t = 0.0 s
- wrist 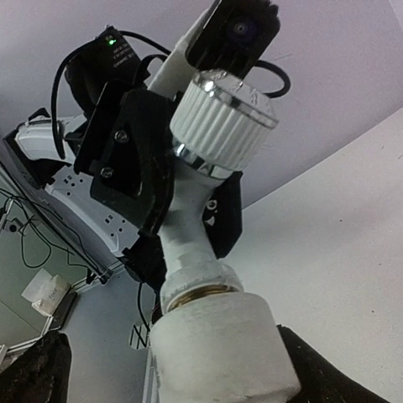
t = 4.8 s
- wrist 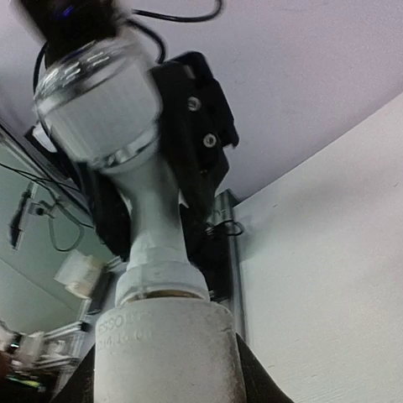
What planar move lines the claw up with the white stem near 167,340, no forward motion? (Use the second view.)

0.2cm left, then 3.5cm up.

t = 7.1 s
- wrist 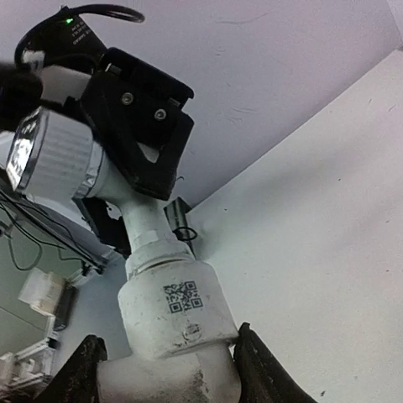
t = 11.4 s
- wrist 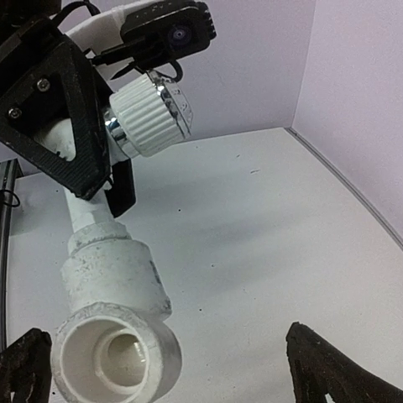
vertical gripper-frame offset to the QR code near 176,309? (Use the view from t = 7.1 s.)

1.8cm up.

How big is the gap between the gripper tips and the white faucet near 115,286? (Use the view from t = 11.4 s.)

3.0cm.

